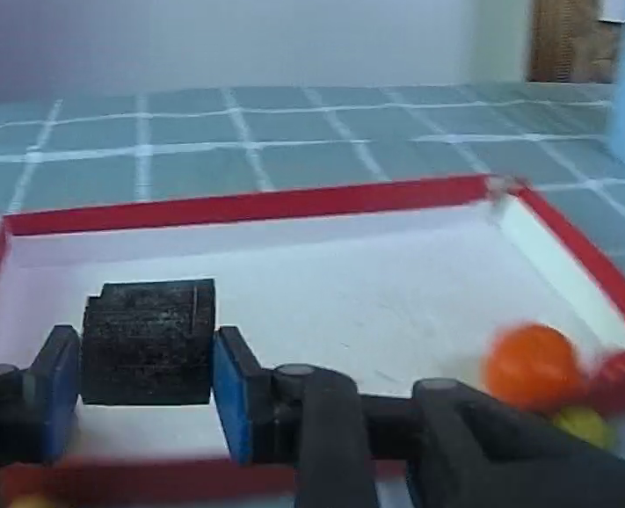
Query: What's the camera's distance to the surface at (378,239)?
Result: Estimated at 403 millimeters.
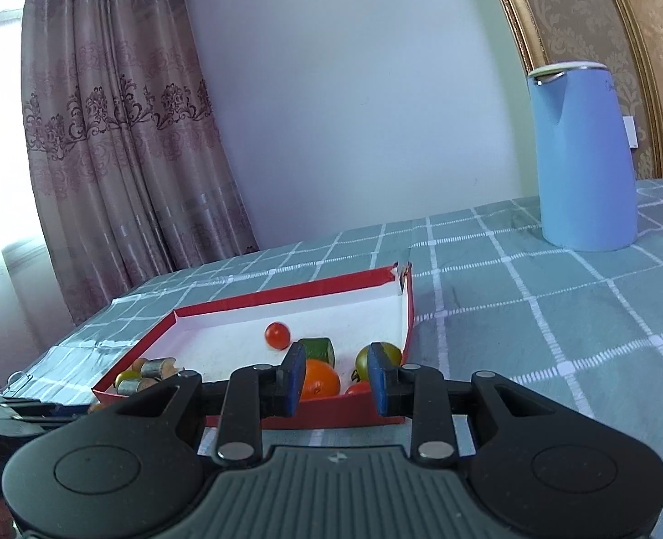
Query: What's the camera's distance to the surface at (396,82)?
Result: Estimated at 978 millimeters.
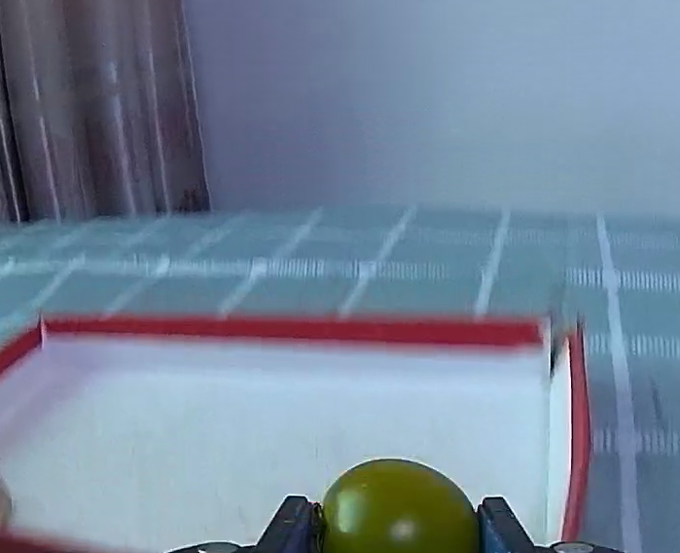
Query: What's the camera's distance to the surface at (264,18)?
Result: Estimated at 1315 millimeters.
